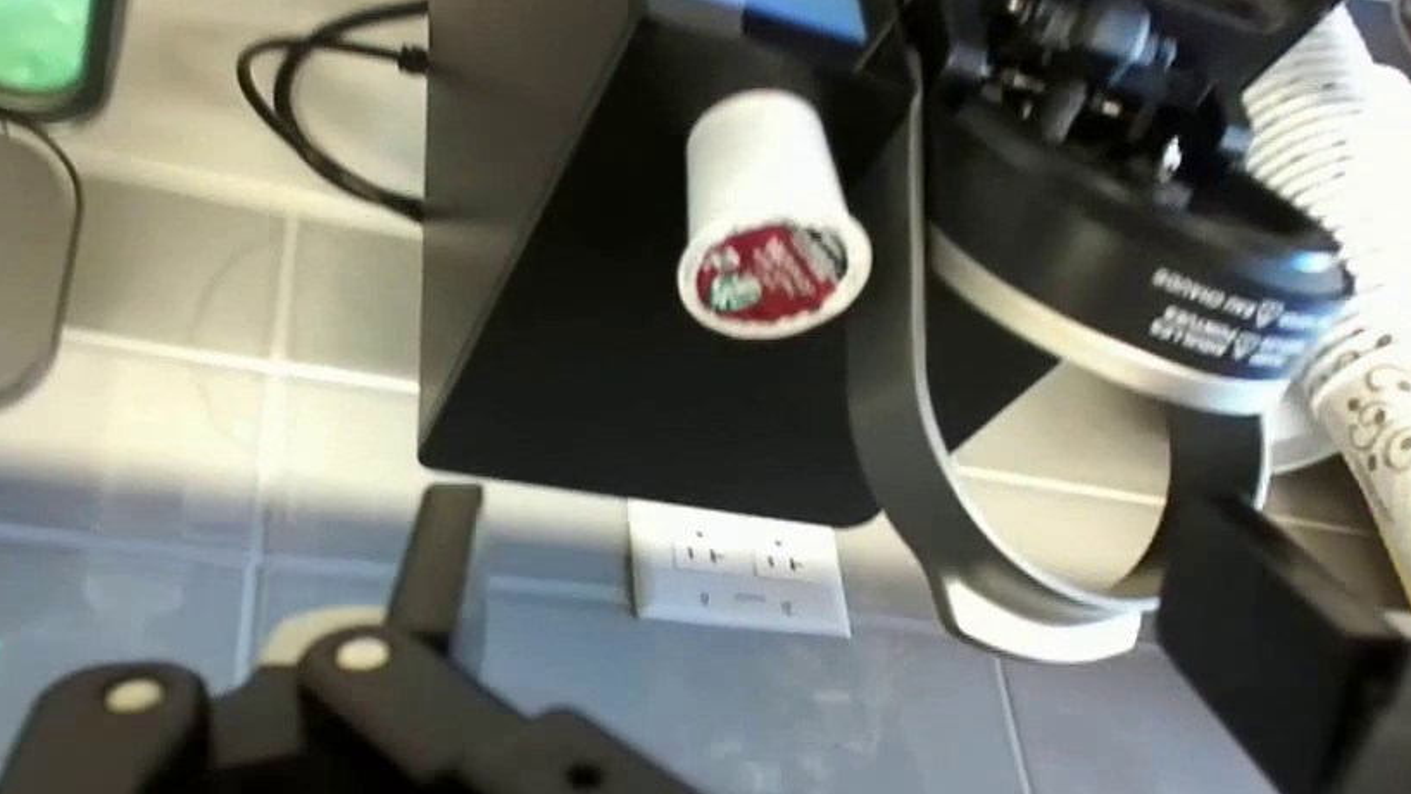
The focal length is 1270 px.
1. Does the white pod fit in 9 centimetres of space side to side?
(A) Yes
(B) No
A
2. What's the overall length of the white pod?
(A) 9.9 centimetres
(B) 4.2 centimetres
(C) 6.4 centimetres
C
